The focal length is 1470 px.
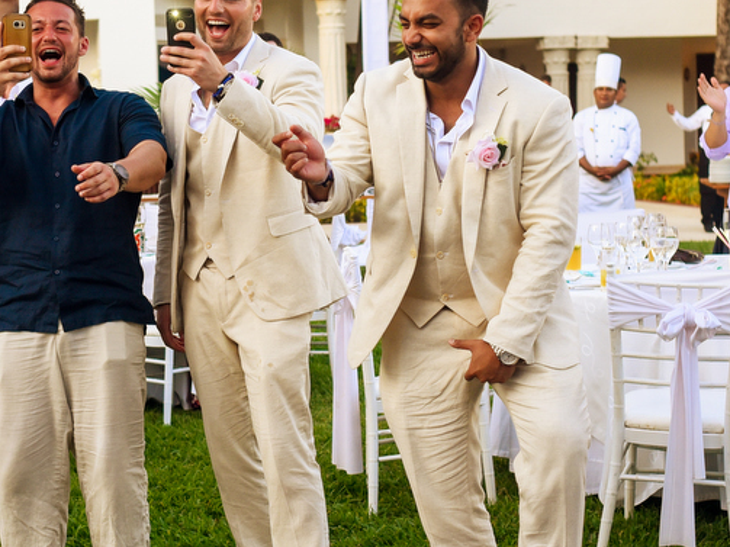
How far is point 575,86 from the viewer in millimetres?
28046

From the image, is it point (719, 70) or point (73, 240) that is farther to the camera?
point (719, 70)

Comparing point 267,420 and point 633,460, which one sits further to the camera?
point 633,460

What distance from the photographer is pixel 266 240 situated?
474cm

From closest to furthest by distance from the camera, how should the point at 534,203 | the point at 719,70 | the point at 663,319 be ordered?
the point at 534,203
the point at 663,319
the point at 719,70

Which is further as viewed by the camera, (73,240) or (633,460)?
(633,460)

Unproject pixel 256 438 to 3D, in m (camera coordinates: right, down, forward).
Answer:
(-0.37, 0.56, 5.00)

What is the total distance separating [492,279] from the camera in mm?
4331

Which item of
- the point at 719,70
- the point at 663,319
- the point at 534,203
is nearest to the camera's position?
the point at 534,203

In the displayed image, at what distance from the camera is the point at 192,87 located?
196 inches

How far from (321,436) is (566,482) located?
4.32 m

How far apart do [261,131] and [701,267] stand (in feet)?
10.6

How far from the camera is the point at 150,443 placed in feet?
27.2

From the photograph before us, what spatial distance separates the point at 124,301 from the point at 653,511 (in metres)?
2.88

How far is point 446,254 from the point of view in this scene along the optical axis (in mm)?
4327

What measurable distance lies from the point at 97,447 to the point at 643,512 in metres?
2.77

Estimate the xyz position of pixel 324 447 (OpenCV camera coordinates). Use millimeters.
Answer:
(-229, 964, 8198)

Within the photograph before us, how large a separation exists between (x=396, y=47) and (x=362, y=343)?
80.5 feet

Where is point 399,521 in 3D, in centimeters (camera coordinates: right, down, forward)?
(15, 107, 641)

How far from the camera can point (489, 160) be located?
420 cm

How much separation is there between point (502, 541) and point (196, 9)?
103 inches

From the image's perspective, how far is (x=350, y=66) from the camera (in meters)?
25.9

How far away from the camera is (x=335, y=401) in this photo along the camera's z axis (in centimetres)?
716
